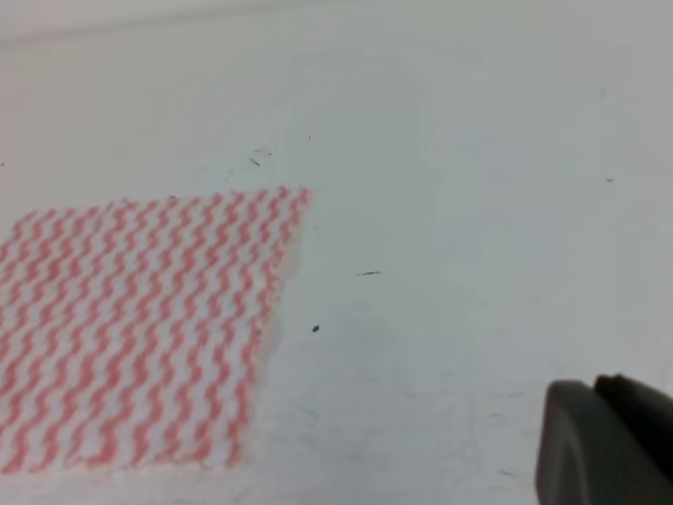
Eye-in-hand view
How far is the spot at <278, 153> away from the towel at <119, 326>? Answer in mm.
Estimated: 169 millimetres.
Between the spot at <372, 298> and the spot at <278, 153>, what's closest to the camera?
The spot at <372, 298>, I think.
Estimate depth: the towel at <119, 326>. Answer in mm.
About 363 millimetres from the camera.
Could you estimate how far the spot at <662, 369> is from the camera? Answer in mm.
The spot at <662, 369> sits about 292 millimetres away.
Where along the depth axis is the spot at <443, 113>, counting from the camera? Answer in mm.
Around 488 millimetres.
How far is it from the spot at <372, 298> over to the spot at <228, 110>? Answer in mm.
They're about 246 millimetres apart.
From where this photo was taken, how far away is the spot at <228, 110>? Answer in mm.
541 millimetres or so.
